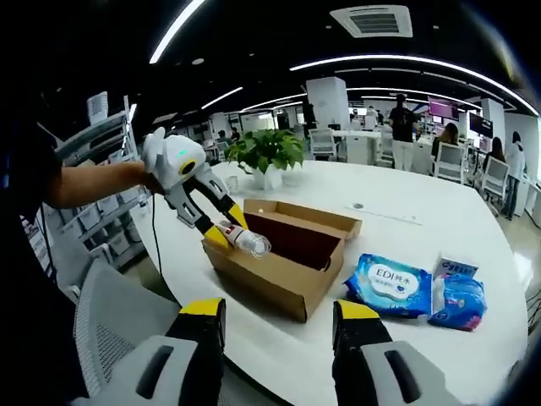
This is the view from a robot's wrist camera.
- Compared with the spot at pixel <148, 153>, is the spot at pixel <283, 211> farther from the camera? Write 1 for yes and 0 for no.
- 1
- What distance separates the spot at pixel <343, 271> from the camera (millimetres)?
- About 371 millimetres.
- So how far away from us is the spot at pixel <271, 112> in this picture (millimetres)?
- About 5447 millimetres.
